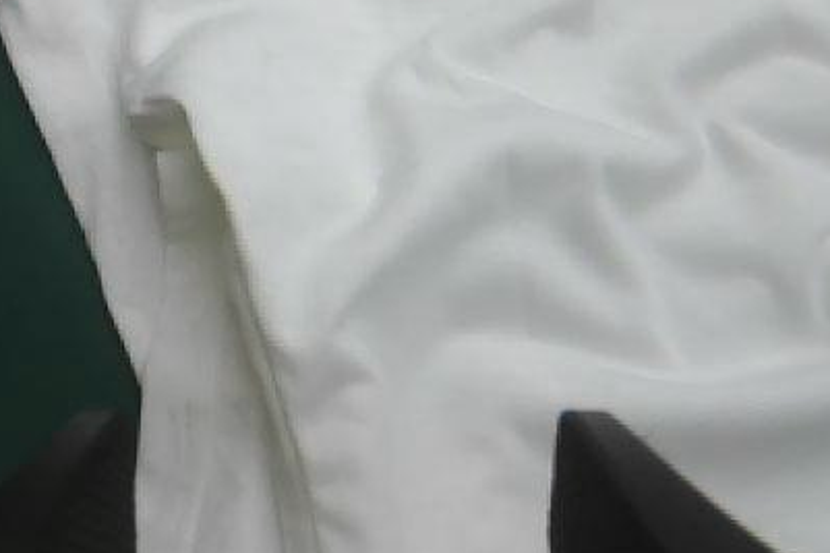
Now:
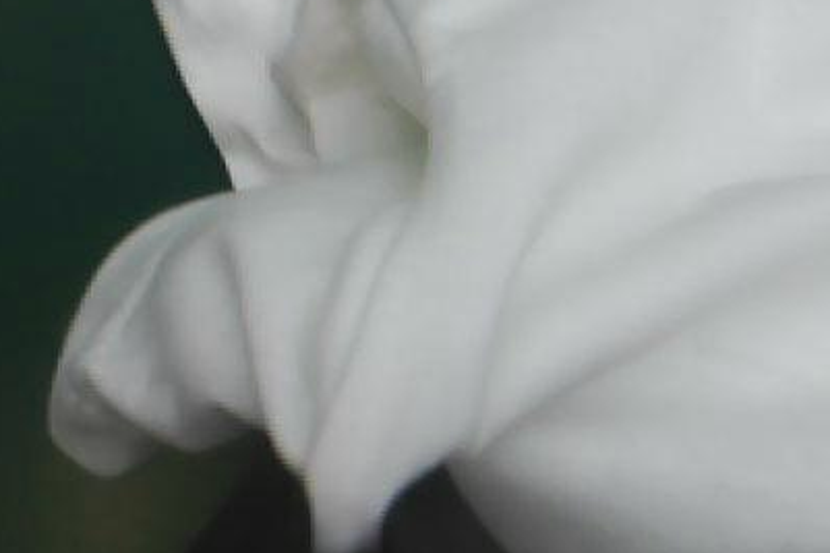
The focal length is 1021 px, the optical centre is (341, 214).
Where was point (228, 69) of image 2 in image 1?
[61, 73]
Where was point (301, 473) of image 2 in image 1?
on the gripper
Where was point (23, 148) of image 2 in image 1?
out of view
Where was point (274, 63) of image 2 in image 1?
[105, 68]
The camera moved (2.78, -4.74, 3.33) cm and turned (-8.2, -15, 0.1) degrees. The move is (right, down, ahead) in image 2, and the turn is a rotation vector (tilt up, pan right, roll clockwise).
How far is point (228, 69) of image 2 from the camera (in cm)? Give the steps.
Match in image 1: (61, 73)
Lens distortion: small
Without the rotation = (61, 73) rotated by (8.2, 15, -0.1) degrees = (331, -72)
Disparity in y = -72 - 69 = -141 px
Pixels from centre = -72 - 214 = -286 px
Depth = (focal length · move down - pixels from centre · move ahead) / disparity = (1021 · (-4.74) - (-286) · 3.33) / (-141) = (-4839.54 - (-952.38)) / (-141) = -3887.16 / (-141) = 27.6 cm
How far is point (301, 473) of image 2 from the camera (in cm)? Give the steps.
Match in image 1: it moves with the camera, so can't triangulate
Depth ≈ 9.9 cm
